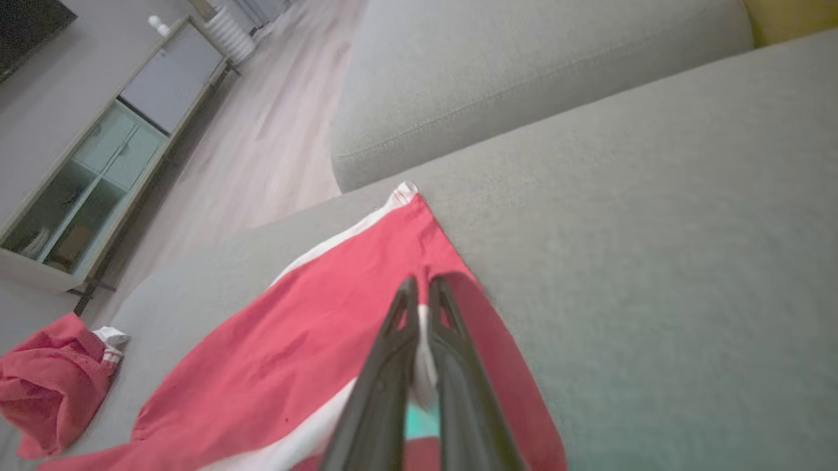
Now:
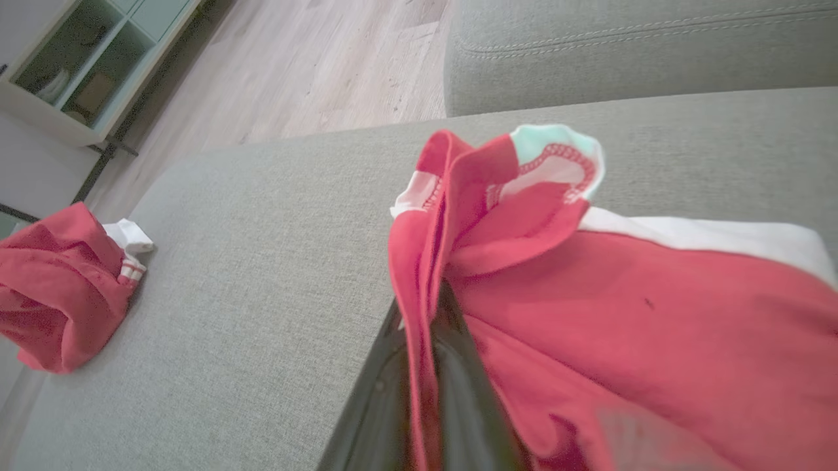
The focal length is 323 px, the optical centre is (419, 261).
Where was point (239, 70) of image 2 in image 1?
[203, 200]
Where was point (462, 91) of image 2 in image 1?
[343, 182]
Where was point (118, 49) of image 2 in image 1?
[94, 202]
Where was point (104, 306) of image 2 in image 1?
[90, 385]
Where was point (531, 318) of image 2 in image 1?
[326, 291]
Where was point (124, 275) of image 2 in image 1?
[106, 359]
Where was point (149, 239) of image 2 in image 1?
[124, 333]
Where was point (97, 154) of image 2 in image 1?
[77, 297]
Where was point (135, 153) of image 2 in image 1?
[113, 289]
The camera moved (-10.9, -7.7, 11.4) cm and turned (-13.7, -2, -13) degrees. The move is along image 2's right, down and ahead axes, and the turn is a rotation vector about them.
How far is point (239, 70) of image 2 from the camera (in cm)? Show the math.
Match in image 1: (203, 200)
Lens distortion: small
Without the rotation = (203, 200) rotated by (13.7, 2, 13) degrees = (229, 66)
Parallax in x = 229 − 239 = -10 px
Pixels from centre = 229 − 419 = -190 px
Depth = (focal length × move right − pixels from centre × move ahead) / parallax = (323 × (-10.9) − (-190) × 11.4) / (-10) = (-3520.7 − (-2166)) / (-10) = -1354.7 / (-10) = 135.5 cm
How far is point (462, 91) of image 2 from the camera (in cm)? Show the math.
Match in image 1: (343, 182)
Lens distortion: small
Without the rotation = (343, 182) rotated by (13.7, 2, 13) degrees = (379, 79)
Parallax in x = 379 − 462 = -83 px
Pixels from centre = 379 − 419 = -40 px
Depth = (focal length × move right − pixels from centre × move ahead) / parallax = (323 × (-10.9) − (-40) × 11.4) / (-83) = (-3520.7 − (-456)) / (-83) = -3064.7 / (-83) = 36.9 cm
